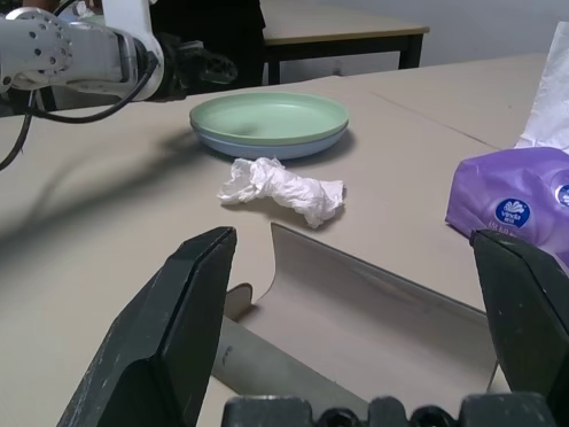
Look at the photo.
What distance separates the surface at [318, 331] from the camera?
Estimated at 278 mm.
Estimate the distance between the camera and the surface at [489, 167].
344 mm, roughly.
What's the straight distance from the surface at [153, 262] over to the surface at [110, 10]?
265 mm or so.
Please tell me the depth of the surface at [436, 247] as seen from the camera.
It's 361 mm away.
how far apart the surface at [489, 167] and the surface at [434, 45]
Approximately 1641 mm.
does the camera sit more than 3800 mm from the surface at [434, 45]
no
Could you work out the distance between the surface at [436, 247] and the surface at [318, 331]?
Close to 138 mm.
